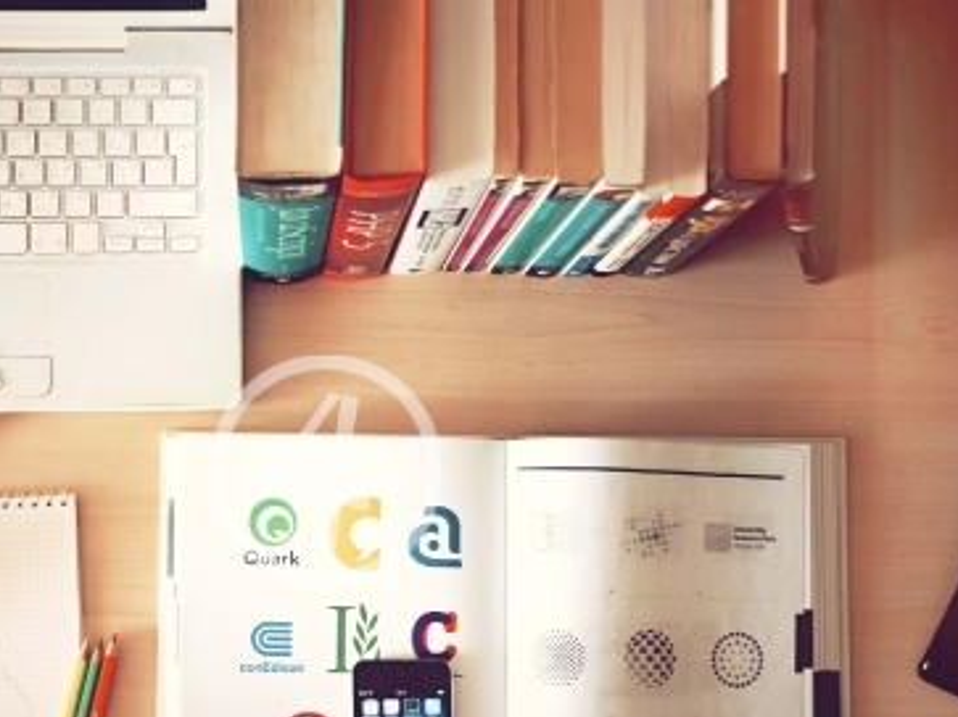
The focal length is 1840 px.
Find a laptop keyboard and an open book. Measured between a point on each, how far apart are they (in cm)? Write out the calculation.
Laptop keyboard: pixel (1, 156), depth ≈ 107.7 cm
Open book: pixel (537, 628), depth ≈ 107.6 cm
Offset across the image ≈ 41.9 cm
Depth offset = 107.7 - 107.6 = 0.1 cm
Total distance = sqrt(offset across the image^2 + depth offset^2) = sqrt(41.9^2 + 0.1^2) = 41.9 cm
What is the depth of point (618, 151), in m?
0.955
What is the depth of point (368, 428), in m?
1.113
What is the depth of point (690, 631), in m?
1.084
